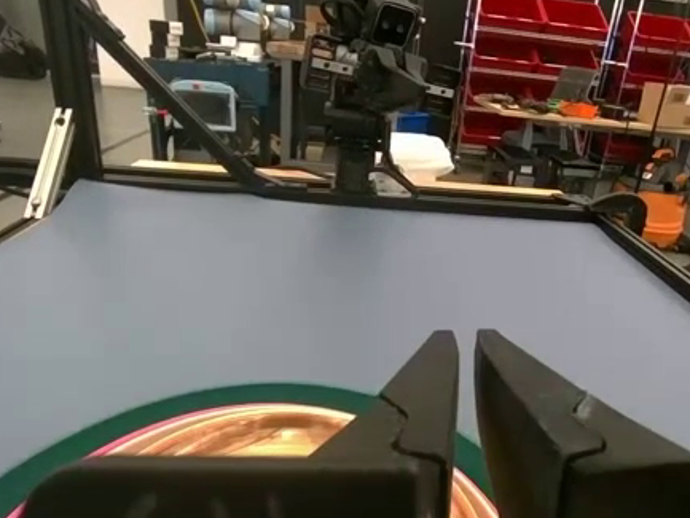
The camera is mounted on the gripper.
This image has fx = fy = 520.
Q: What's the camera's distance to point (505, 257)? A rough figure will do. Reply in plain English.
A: That's 58 centimeters.
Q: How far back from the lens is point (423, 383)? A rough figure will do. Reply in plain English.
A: Depth: 8 centimeters.
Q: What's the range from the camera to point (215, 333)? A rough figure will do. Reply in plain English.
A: That's 41 centimeters.
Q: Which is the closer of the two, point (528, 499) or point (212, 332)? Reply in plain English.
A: Pretty sure it's point (528, 499).
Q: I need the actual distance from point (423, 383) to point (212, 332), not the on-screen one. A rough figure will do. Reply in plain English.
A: Best guess: 35 centimeters.
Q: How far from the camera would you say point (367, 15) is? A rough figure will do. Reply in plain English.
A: Roughly 57 centimeters.
